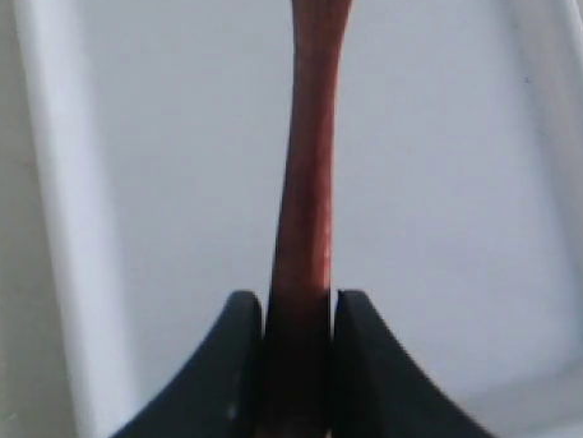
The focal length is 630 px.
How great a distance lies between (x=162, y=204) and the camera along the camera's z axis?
0.215 meters

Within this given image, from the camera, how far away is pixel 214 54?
220 millimetres

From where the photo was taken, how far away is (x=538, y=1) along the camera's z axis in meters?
0.228

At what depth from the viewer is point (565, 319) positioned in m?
0.224

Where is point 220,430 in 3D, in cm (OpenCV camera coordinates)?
(-0.8, 2.4, 7.5)

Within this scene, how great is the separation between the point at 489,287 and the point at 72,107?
0.156m

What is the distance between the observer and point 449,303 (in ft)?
0.725

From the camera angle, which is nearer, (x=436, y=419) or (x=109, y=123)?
(x=436, y=419)

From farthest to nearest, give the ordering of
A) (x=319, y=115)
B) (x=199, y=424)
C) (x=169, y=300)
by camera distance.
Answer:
1. (x=169, y=300)
2. (x=319, y=115)
3. (x=199, y=424)

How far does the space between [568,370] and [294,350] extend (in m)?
0.154

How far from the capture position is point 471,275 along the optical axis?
0.222 metres

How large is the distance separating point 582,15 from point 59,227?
20.4cm

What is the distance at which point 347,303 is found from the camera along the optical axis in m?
0.111

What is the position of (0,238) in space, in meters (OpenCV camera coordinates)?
(-0.096, 0.006, 0.212)

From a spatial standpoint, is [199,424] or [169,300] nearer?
[199,424]

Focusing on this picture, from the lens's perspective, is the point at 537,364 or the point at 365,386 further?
the point at 537,364

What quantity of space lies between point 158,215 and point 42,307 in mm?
47

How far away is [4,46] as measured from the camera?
0.712 ft

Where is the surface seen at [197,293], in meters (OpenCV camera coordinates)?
(-0.032, 0.025, 0.214)

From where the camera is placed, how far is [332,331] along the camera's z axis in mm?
108

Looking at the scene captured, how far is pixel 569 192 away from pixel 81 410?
0.181 meters

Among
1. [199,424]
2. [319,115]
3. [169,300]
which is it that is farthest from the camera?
[169,300]

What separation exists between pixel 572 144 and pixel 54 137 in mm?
180
